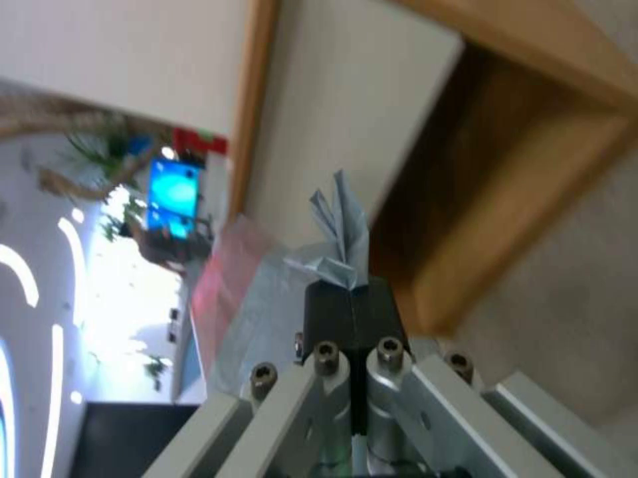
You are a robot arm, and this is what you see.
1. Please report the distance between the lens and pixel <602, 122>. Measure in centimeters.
approx. 36.4cm
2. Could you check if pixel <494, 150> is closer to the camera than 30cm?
no
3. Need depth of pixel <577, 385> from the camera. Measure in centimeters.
approx. 41.5cm
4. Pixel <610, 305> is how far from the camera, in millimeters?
approx. 391mm
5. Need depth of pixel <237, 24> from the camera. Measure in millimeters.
approx. 575mm
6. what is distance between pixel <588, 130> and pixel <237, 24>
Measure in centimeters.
approx. 53.5cm
